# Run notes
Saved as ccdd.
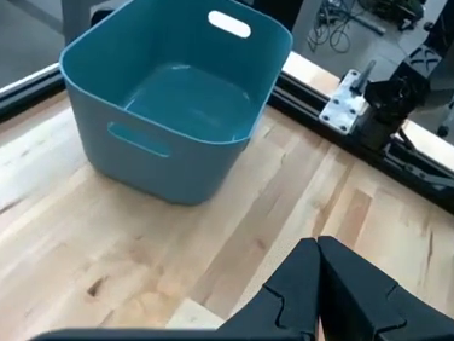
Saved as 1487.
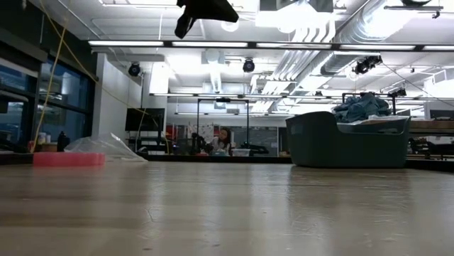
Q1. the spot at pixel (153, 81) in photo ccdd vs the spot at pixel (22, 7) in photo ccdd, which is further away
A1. the spot at pixel (22, 7) in photo ccdd

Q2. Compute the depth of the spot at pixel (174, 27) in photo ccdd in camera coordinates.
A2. about 22.2 in

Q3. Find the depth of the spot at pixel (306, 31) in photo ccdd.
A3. about 89.4 in

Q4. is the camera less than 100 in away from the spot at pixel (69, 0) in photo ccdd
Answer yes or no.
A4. yes

